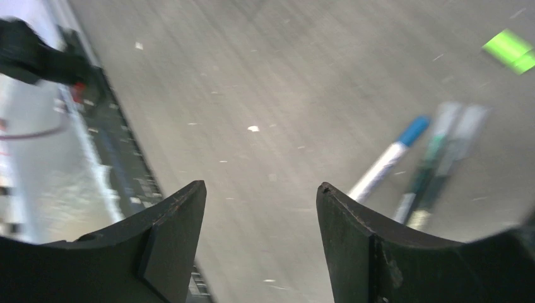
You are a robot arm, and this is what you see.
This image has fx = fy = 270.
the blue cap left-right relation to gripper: Right
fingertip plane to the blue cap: 9.1 centimetres
